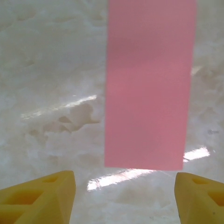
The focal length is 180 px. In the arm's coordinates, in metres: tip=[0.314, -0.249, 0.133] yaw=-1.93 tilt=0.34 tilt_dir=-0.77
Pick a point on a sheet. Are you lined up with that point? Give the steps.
Sheet: at (150, 84)
Spot straight below the gripper: (110, 128)
Offset right in the picture ≈ 0.045 m
Offset up in the picture ≈ 0.051 m
Picture right, in the arm's axes = (cos(yaw), sin(yaw)) = (cos(-1.93), sin(-1.93)) = (-0.352, -0.936)
Picture up, in the arm's axes = (-sin(yaw), cos(yaw)) = (0.936, -0.352)
Move = offset right · picture right + offset up · picture up = 0.045 · (-0.352, -0.936) + 0.051 · (0.936, -0.352) = (0.032, -0.060) m
Target = tip + move = (0.314, -0.249) + (0.032, -0.060) = (0.346, -0.309) m
Distance to move = √(0.032² + (-0.060)²) = 0.068 m
Lined up (within 0.02 m)? 0.068 ≥ 0.02, so no
